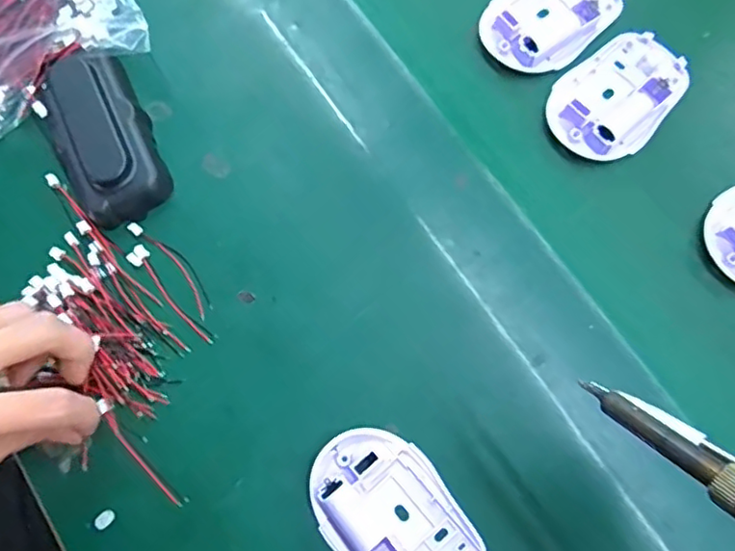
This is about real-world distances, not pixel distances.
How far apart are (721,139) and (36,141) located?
416 millimetres

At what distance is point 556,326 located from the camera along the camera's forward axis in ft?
1.067

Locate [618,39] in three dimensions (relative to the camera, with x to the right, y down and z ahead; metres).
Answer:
(0.157, -0.147, 0.373)

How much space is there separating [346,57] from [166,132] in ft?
0.389

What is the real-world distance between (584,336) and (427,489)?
11.7 cm

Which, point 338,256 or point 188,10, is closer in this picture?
point 338,256

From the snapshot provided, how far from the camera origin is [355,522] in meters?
0.303

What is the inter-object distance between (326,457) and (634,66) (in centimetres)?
29.6

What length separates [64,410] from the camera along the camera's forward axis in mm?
279

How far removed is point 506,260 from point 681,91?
15.5 centimetres

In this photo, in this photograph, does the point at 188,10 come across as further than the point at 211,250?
Yes

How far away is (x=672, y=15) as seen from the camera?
37.9cm

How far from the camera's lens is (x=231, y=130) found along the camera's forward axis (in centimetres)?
36.1

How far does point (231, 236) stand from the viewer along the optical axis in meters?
0.345

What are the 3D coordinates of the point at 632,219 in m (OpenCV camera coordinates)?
(0.154, -0.033, 0.348)

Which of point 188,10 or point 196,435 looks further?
point 188,10

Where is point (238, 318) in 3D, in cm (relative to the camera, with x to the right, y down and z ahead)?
(-7.2, 2.4, 33.4)

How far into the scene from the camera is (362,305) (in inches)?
13.21

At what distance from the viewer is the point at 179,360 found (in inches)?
12.94

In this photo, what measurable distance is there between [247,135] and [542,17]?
0.200 m

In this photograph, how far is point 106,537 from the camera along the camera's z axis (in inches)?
12.14
